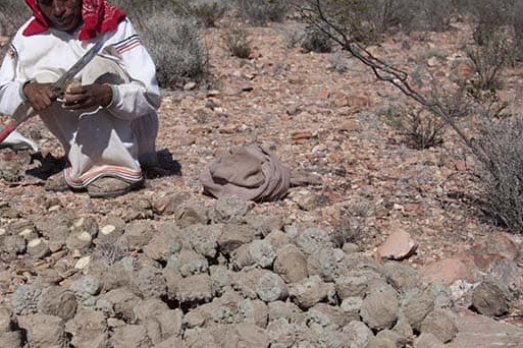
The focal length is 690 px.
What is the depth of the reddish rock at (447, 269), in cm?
277.7
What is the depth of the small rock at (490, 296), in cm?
251.0
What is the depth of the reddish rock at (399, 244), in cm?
301.8
